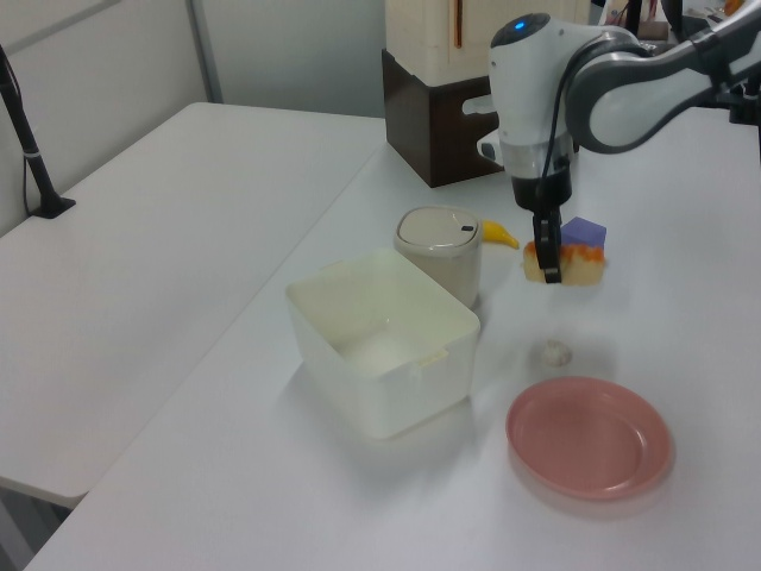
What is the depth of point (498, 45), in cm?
82.9
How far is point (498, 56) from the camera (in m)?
0.83
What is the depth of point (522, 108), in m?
0.85
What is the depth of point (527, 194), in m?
0.94
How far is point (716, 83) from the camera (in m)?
0.75
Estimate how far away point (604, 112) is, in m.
0.75
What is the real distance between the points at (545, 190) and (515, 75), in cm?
16.2
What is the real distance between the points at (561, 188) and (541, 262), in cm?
10.2
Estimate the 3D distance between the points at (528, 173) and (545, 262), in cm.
13.2
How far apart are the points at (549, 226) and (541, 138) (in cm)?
12.9
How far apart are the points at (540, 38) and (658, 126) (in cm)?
16.2
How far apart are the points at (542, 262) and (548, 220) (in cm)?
5.8
